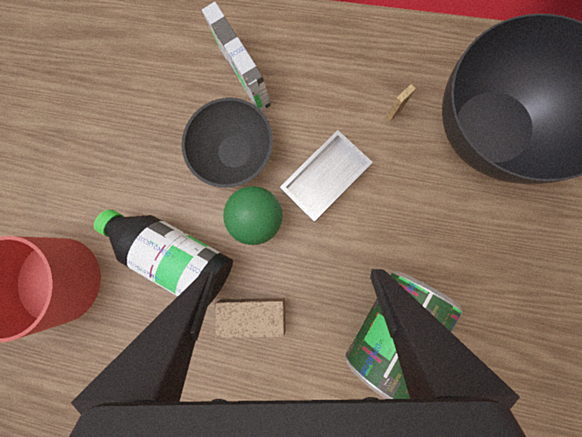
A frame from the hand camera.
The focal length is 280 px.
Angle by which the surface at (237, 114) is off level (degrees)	48
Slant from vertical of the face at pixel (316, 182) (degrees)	90
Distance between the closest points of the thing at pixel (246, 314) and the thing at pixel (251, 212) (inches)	2.6
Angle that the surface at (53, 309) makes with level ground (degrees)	90
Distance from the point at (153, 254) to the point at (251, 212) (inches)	4.4
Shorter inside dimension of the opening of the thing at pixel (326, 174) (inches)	1.9
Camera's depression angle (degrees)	83
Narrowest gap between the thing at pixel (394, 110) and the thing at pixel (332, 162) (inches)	2.3
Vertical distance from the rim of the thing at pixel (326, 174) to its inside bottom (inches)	0.7
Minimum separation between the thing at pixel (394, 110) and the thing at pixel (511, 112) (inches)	1.1
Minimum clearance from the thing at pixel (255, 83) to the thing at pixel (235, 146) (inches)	0.2
